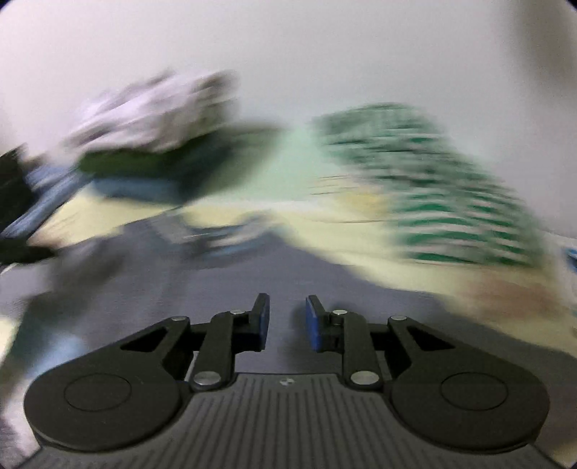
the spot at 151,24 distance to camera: 365 mm
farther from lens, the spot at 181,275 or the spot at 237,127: The spot at 237,127
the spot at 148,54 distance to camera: 410 mm
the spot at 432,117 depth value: 401 mm
